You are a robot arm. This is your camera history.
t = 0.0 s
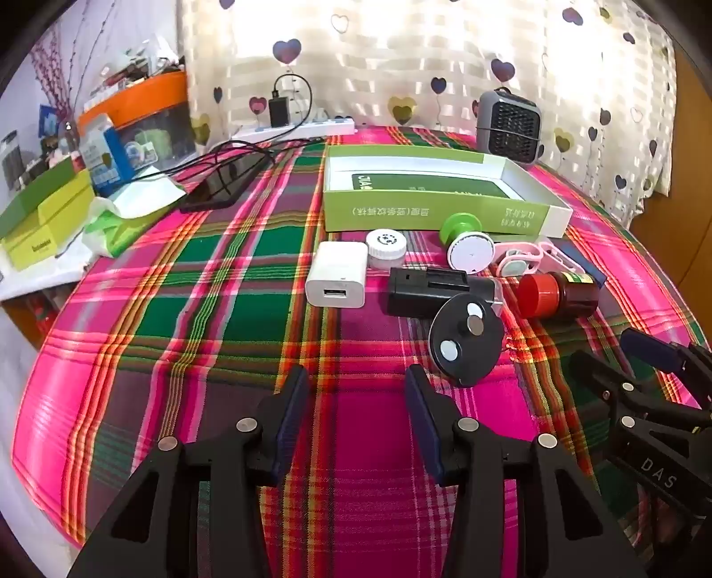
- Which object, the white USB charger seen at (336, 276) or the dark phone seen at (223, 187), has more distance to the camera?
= dark phone
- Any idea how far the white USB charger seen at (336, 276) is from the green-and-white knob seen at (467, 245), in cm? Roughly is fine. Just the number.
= 9
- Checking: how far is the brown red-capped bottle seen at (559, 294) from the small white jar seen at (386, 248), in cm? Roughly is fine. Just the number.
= 11
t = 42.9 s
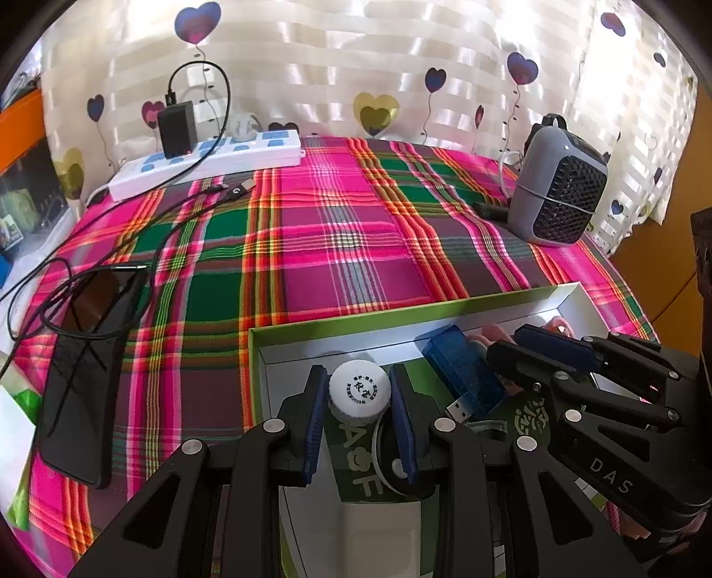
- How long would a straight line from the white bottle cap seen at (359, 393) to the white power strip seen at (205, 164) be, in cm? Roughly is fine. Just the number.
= 29
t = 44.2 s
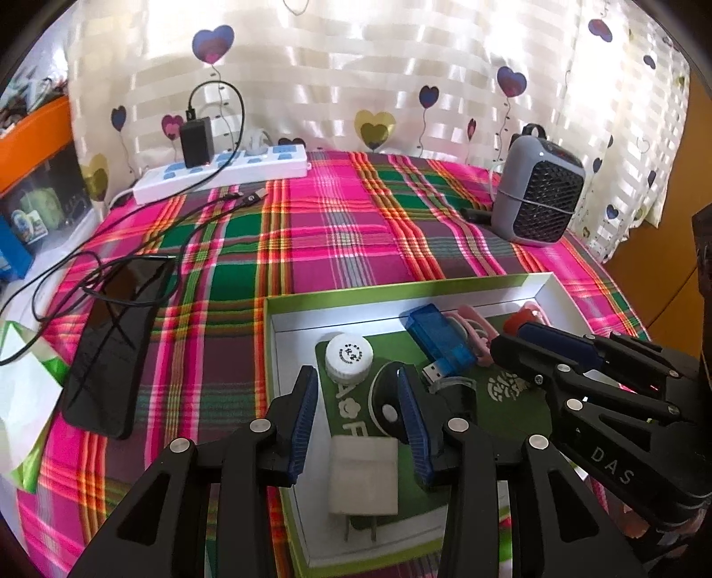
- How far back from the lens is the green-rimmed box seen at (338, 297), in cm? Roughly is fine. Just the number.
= 16
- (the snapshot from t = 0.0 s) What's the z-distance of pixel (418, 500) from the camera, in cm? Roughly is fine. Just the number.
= 9
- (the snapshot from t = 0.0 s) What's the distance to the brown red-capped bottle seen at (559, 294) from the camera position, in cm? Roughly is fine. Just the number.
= 13
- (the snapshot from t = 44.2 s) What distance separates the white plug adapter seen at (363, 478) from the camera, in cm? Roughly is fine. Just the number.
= 11
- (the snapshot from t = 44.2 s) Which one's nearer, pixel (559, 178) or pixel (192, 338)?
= pixel (192, 338)
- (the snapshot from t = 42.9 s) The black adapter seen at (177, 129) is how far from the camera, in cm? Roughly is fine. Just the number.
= 22
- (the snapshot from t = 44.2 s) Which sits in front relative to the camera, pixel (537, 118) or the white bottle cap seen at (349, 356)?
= white bottle cap seen at (349, 356)
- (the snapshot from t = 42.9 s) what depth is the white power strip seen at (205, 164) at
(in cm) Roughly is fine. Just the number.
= 25
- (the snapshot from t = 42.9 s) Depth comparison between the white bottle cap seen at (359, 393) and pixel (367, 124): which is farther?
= pixel (367, 124)
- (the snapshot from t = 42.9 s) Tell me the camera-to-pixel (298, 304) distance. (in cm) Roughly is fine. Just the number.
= 17
